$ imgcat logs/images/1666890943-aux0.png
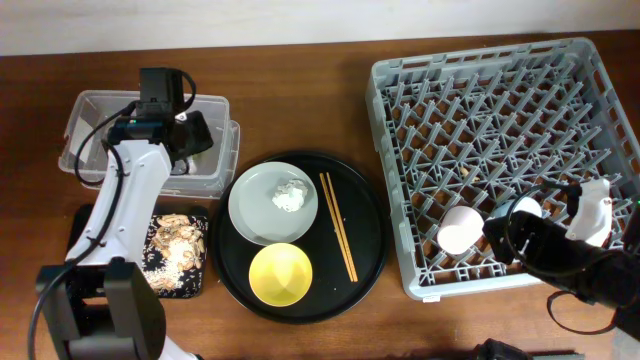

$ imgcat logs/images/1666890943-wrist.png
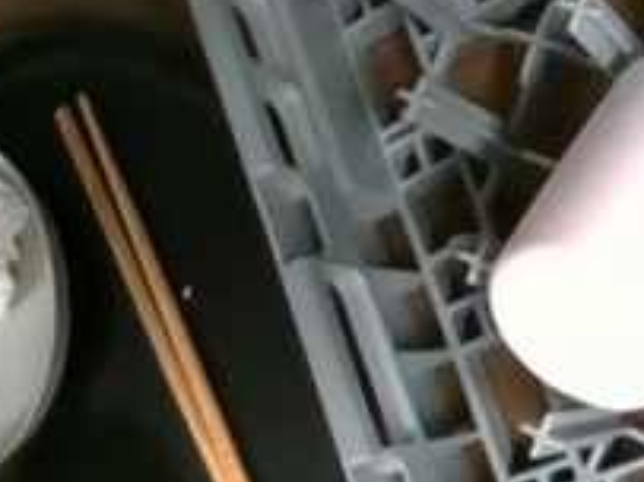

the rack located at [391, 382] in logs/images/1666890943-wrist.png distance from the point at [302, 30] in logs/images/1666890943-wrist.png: 13.8 cm.
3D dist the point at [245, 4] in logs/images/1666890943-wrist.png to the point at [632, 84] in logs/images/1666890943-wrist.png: 13.8 cm.
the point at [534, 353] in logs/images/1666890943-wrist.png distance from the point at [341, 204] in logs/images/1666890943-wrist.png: 10.1 cm.
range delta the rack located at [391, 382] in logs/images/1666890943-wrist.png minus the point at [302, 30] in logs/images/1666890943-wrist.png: -5.6 cm.
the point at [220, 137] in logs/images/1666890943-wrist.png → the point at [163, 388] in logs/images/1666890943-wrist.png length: 11.5 cm.
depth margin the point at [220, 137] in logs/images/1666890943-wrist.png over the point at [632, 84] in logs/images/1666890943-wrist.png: 16.3 cm.
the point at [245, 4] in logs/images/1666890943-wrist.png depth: 36.4 cm.
